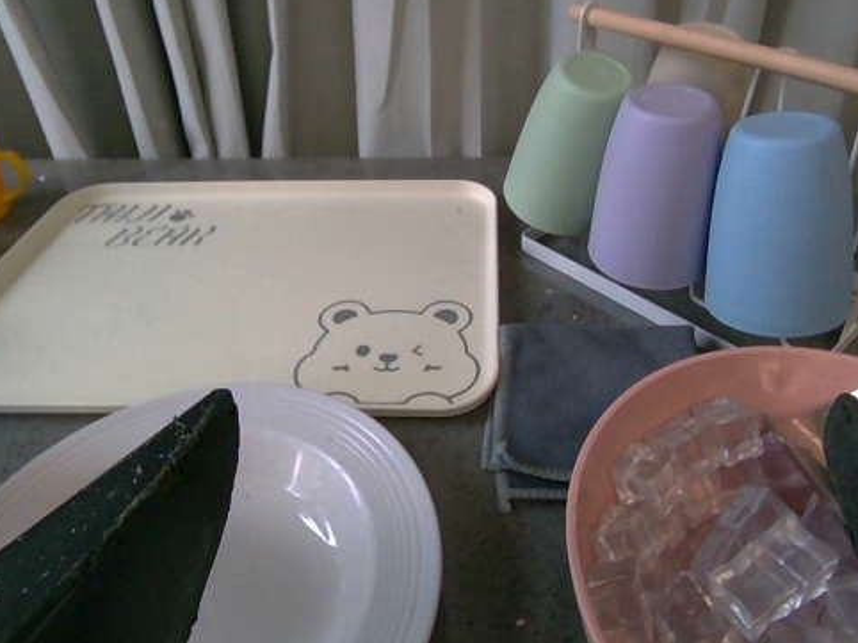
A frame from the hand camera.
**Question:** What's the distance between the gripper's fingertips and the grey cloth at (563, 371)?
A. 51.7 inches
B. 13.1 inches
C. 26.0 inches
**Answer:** B

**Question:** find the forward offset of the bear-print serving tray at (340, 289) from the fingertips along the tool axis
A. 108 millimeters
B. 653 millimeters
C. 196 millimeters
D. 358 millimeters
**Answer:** D

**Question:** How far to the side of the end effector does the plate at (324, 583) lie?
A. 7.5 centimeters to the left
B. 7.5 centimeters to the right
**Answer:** A

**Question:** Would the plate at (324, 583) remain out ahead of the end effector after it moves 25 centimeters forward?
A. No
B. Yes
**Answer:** A

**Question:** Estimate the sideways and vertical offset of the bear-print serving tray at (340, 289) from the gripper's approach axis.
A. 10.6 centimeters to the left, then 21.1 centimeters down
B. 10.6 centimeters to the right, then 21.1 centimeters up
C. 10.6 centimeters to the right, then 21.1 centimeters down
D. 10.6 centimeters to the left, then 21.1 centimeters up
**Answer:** A

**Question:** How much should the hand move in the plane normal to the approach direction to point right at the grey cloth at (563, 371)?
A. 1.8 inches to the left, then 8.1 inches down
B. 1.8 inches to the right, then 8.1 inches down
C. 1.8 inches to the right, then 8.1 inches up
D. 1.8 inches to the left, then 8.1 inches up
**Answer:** B

